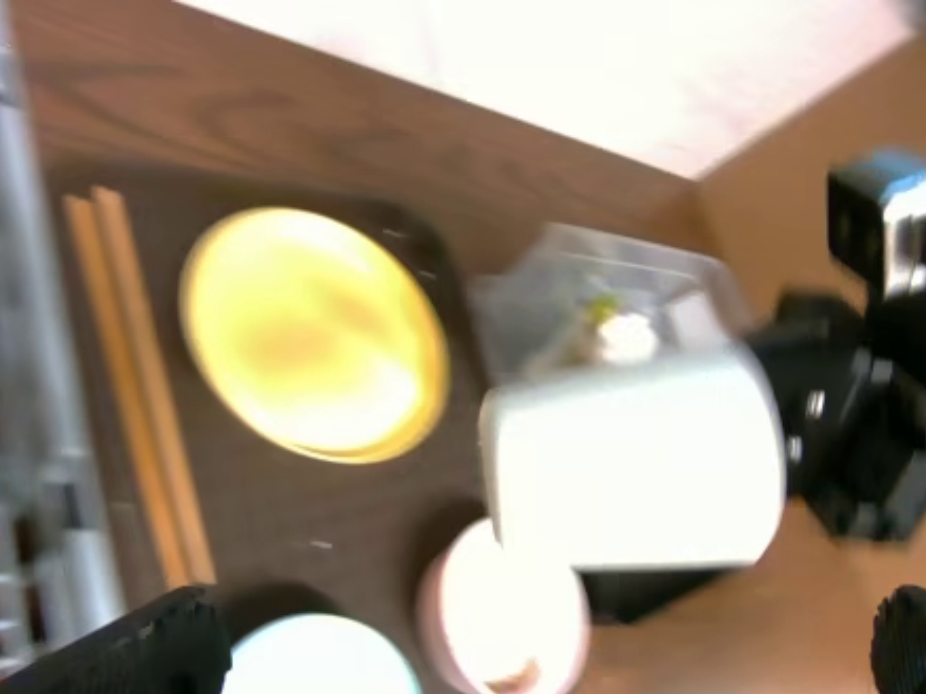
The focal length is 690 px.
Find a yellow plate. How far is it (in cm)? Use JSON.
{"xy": [311, 326], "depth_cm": 47.0}
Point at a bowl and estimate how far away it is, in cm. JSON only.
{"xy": [504, 621], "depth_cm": 48.9}
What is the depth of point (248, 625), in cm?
36.9
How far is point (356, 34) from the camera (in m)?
0.595
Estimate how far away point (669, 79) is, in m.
0.815
